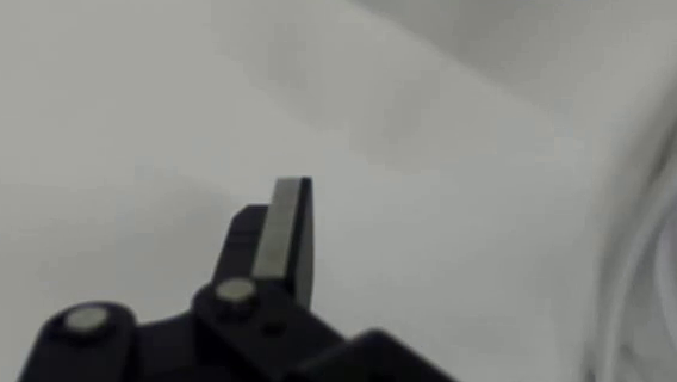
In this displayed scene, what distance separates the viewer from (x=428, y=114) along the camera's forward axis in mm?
175

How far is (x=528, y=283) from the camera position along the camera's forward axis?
0.621 feet

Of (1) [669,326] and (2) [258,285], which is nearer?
(2) [258,285]

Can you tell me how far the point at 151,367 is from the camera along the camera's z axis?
110 millimetres

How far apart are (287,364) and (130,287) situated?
0.322 ft

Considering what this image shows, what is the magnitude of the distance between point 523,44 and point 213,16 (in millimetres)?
65

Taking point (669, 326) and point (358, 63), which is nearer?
point (358, 63)

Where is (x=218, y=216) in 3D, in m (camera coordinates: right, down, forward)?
(-0.026, 0.005, 0.183)

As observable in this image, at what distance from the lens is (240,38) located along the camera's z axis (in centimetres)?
16.9

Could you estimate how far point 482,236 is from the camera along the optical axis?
0.185m

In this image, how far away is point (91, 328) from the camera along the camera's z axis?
0.109m

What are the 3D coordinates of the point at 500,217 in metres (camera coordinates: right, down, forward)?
(0.036, 0.006, 0.183)

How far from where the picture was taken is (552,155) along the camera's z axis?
0.178m

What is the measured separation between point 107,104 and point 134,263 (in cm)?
3.7

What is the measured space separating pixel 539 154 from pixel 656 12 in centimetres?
3.9

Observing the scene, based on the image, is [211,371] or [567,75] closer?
[211,371]

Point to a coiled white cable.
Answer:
(656, 211)

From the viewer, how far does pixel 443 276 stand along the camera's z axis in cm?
18.9
